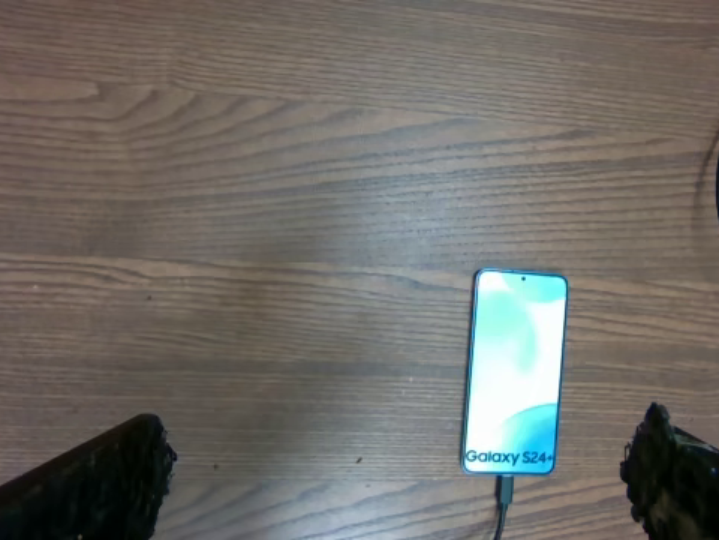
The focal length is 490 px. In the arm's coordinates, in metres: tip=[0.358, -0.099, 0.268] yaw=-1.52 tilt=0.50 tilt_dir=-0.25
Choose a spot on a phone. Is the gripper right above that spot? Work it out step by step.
Phone: at (520, 299)
Spot straight below the gripper: (345, 323)
Gap right in the image ≈ 0.134 m
Gap up in the image ≈ 0.019 m
Image right, in the arm's axes = (cos(yaw), sin(yaw)) = (cos(-1.52), sin(-1.52)) = (0.051, -0.999)
Image up, in the arm's axes = (-sin(yaw), cos(yaw)) = (0.999, 0.051)
Move = gap right × image right + gap up × image up = 0.134 × (0.051, -0.999) + 0.019 × (0.999, 0.051) = (0.026, -0.133) m
New position = tip + move = (0.358, -0.099) + (0.026, -0.133) = (0.384, -0.232) m
Distance to move = √(0.026² + (-0.133)²) = 0.136 m
Lined up (within 0.02 m)? 0.136 ≥ 0.02, so no
